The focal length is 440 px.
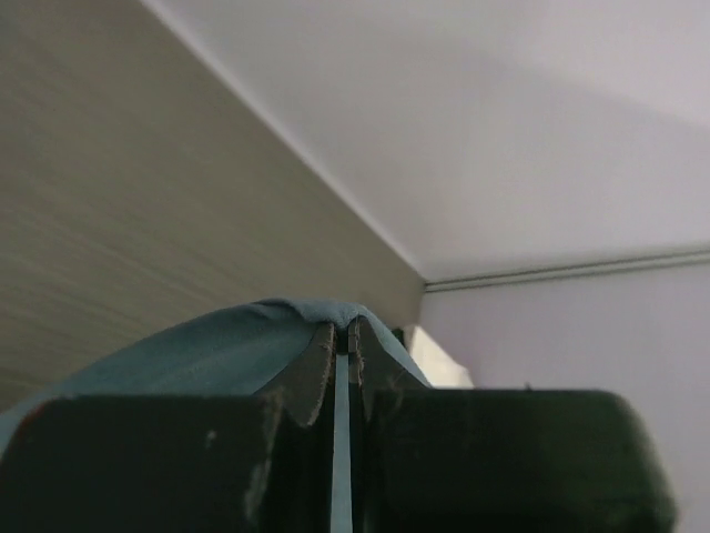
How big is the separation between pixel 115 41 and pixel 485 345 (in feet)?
2.93

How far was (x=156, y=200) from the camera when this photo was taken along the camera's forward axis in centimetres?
54.5

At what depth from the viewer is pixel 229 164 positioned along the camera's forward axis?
2.123 feet

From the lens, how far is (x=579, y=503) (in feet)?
0.10

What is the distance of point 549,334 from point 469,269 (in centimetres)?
23.9

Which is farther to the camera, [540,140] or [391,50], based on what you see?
[540,140]

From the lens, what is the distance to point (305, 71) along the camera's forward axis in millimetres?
635

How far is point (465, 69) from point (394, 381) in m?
0.60

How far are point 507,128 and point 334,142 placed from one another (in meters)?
0.28

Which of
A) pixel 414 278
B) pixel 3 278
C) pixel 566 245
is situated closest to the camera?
pixel 3 278

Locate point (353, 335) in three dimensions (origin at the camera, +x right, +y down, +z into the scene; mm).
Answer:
(-1, 19, 121)

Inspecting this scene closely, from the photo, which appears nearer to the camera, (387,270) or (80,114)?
(80,114)

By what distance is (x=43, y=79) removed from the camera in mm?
458

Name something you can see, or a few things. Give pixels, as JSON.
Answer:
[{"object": "cloth", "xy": [223, 350]}]

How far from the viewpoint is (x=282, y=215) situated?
0.73 meters

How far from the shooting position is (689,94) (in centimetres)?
56.5

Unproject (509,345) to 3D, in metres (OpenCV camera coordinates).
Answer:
(0.346, 0.173, 0.980)

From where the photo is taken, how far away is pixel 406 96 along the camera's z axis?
0.65m
